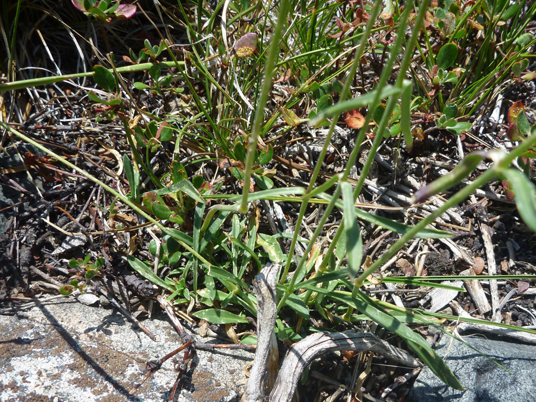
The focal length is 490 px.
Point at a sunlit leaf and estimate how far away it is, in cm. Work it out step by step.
Position in the image: (219, 316)
Edges: (192, 313), (247, 320)
Size in the image = √((247 − 192)² + (320 − 313)²) = 55 px
Physical size ≈ 2.7 cm
Depth = focal length × physical size / size in the image = 490 × 2.7 / 55 = 24.1 cm
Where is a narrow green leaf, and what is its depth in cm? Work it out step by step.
Position in the image: (391, 223)
Edges: (318, 196), (451, 236)
Size in the image = √((451 − 318)² + (236 − 196)²) = 139 px
Physical size ≈ 5.0 cm
Depth = focal length × physical size / size in the image = 490 × 5.0 / 139 = 17.6 cm
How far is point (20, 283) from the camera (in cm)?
24.9
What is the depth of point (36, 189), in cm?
27.6
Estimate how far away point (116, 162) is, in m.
0.296
